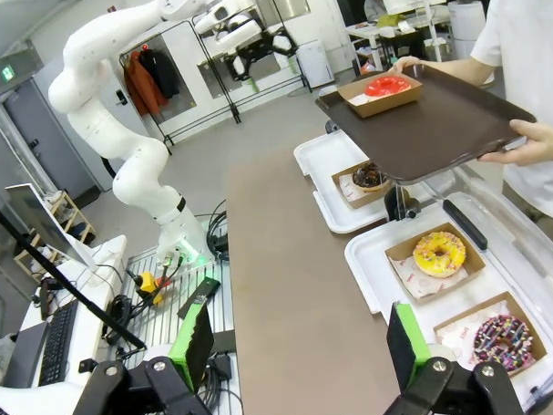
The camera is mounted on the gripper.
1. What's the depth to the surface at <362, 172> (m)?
Roughly 0.802 m
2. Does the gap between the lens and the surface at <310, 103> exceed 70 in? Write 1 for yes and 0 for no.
1
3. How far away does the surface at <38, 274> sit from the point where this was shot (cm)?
Roughly 249.1 cm
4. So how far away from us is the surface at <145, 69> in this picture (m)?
Roughly 3.754 m
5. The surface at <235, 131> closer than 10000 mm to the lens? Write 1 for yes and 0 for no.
1
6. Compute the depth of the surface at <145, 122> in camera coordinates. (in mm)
Roughly 4101 mm
